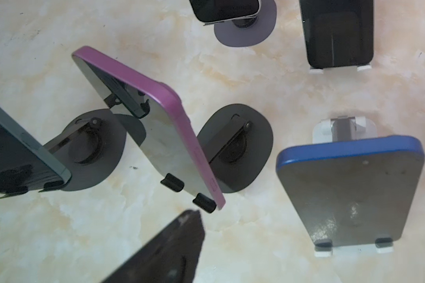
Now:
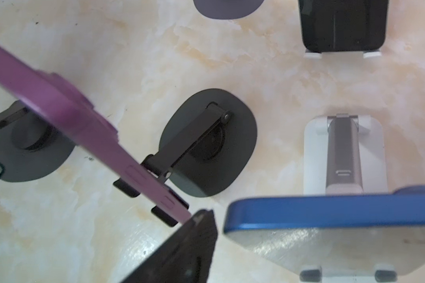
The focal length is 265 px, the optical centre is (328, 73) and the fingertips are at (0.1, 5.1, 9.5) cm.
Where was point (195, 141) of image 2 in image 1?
[224, 145]
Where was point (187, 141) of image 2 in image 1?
[219, 145]
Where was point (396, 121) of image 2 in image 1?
[387, 121]
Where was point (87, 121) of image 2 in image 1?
[180, 112]
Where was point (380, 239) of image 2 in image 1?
[366, 171]
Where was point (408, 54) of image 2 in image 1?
[394, 66]
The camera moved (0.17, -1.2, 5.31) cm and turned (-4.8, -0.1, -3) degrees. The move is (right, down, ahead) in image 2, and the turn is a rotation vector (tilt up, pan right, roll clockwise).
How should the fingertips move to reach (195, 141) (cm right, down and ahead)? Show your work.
Match in image 1: (224, 145)
Lens distortion: small
Without the rotation = (224, 145) rotated by (4.8, 0.1, 3) degrees = (223, 116)
Parallax in x = 223 - 195 = 28 px
Pixels from centre = 223 - 328 = -105 px
Depth = (focal length * move right - pixels from centre * move ahead) / parallax = (265 * 0.17 - (-105) * 5.31) / 28 = (45.05 - (-557.55)) / 28 = 602.6 / 28 = 21.5 cm
Right of the camera: about -10.8 cm
Down from the camera: about 5.2 cm
Offset = (right, down, depth) - fingertips = (-10.8, 5.2, 21.5) - (0.1, 5.1, 9.5) = (-10.9, 0.1, 12.0) cm
Between the fingers? no
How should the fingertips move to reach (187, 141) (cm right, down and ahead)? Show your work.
Match in image 1: (219, 145)
Lens distortion: small
Without the rotation = (219, 145) rotated by (4.8, 0.1, 3) degrees = (219, 116)
Parallax in x = 219 - 187 = 32 px
Pixels from centre = 219 - 328 = -109 px
Depth = (focal length * move right - pixels from centre * move ahead) / parallax = (265 * 0.17 - (-109) * 5.31) / 32 = (45.05 - (-578.79)) / 32 = 623.84 / 32 = 19.5 cm
Right of the camera: about -10.4 cm
Down from the camera: about 4.7 cm
Offset = (right, down, depth) - fingertips = (-10.4, 4.7, 19.5) - (0.1, 5.1, 9.5) = (-10.5, -0.4, 10.0) cm
Between the fingers? no
